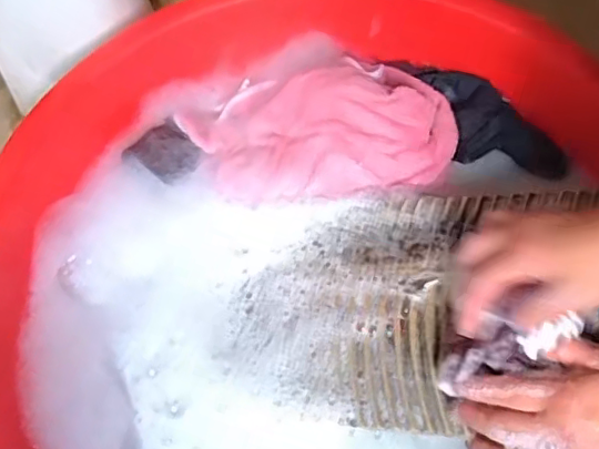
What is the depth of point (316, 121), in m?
0.573
